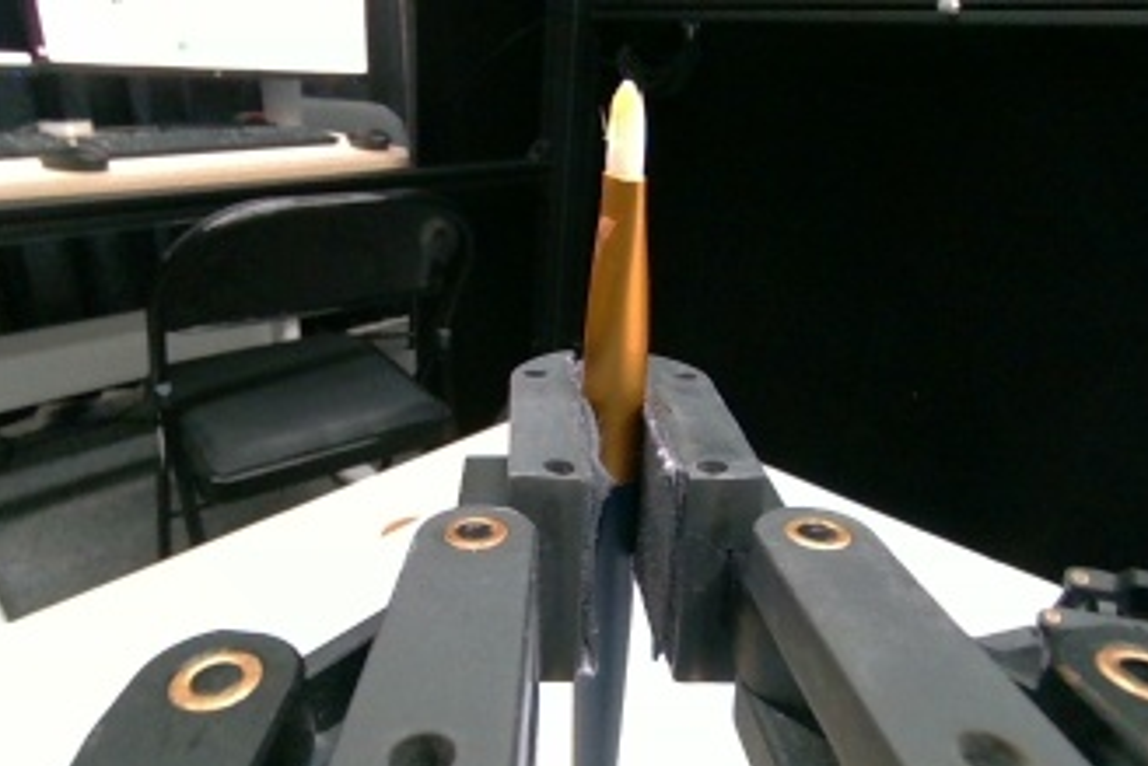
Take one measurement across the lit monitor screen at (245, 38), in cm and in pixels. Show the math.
Physical size ≈ 58.5 cm
Endpoints: (43, 38), (365, 38)
Apparent size = 365 - 43 = 322 px
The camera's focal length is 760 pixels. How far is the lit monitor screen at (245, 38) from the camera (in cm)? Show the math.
Distance = focal length · physical size / apparent size = 760 · 58.5 / 322 = 138.1 cm
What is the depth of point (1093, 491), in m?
1.030
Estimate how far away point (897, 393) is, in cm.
118.8
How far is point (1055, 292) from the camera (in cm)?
101.1
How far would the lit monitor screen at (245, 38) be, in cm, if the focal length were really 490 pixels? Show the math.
Distance = focal length · physical size / apparent size = 490 · 58.5 / 322 = 89.0 cm
